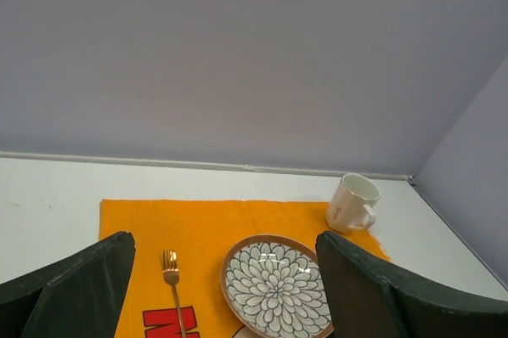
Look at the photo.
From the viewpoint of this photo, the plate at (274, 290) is 55.4 centimetres away.
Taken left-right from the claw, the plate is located 6.7 centimetres right.
